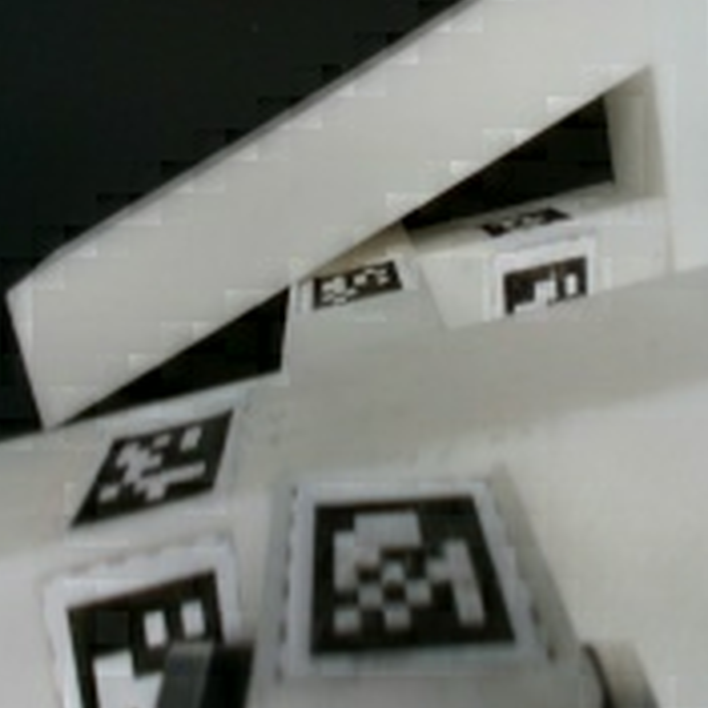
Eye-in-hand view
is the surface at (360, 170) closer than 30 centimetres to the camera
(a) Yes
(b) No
a
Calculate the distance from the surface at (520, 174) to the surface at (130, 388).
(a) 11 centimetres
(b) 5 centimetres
a
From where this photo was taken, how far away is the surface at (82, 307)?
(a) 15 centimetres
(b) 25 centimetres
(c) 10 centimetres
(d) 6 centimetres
a
